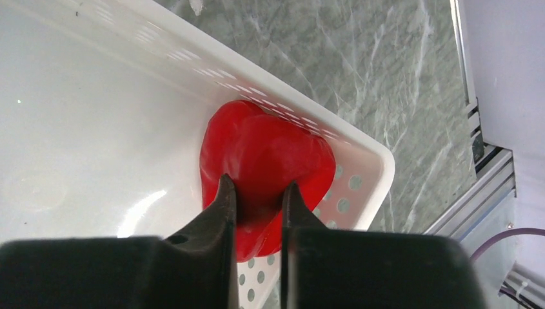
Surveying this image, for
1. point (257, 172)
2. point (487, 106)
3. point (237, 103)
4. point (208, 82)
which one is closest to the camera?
point (257, 172)

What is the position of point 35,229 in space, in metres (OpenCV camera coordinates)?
(-0.132, 0.041, 0.157)

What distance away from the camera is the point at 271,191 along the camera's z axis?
5.11 inches

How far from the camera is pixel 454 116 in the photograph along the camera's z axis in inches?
11.35

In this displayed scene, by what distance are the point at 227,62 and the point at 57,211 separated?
138 mm

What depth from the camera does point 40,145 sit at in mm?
146

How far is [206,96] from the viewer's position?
0.17 meters

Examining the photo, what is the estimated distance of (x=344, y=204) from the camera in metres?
0.16

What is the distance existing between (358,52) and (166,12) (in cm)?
16.8

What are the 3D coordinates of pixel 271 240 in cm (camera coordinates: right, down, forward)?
(-0.1, 4.5, 14.7)

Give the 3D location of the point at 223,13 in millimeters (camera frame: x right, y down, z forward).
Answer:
(-29, -84, 166)

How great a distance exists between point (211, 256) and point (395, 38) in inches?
8.99

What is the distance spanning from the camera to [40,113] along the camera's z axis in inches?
5.58

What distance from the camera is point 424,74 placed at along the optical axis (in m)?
0.25

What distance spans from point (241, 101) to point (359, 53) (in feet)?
0.39

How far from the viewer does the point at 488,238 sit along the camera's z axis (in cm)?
40.0

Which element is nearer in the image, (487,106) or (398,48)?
(398,48)

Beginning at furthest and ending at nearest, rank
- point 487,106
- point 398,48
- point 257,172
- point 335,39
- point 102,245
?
point 487,106
point 398,48
point 335,39
point 257,172
point 102,245

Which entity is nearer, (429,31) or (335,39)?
(335,39)

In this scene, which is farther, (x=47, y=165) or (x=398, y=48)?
(x=398, y=48)

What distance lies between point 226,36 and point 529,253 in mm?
566

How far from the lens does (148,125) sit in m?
0.16

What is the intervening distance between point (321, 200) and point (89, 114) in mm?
136
